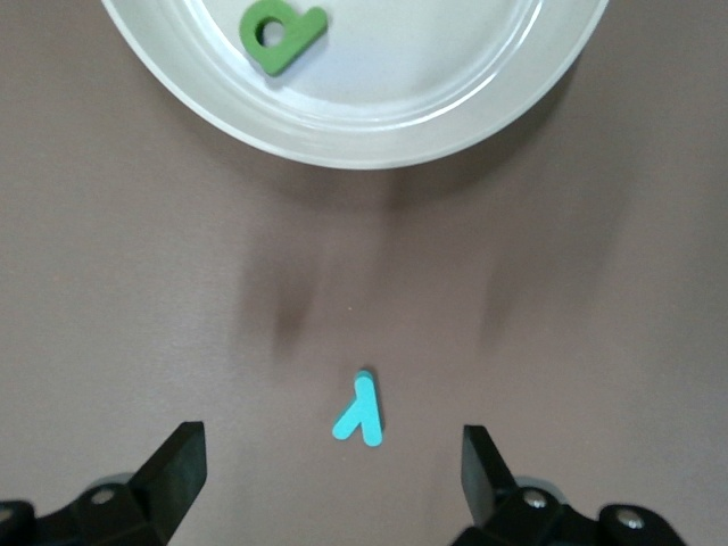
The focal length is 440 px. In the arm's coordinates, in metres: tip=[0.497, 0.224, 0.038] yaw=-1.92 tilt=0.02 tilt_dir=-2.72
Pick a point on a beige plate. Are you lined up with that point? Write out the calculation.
Beige plate: at (375, 126)
Spot straight below the gripper: (341, 389)
Error right in the image ~ 0.017 m
Error up in the image ~ 0.118 m
Image right, in the arm's axes = (cos(yaw), sin(yaw)) = (cos(-1.92), sin(-1.92)) = (-0.342, -0.940)
Image up, in the arm's axes = (-sin(yaw), cos(yaw)) = (0.940, -0.342)
Move = error right * image right + error up * image up = 0.017 * (-0.342, -0.940) + 0.118 * (0.940, -0.342) = (0.105, -0.056) m
Target = tip + move = (0.497, 0.224) + (0.105, -0.056) = (0.602, 0.168) m
Distance to move = sqrt(0.105**2 + (-0.056)**2) = 0.119 m
Lined up (within 0.02 m)? 0.119 >= 0.02, so no
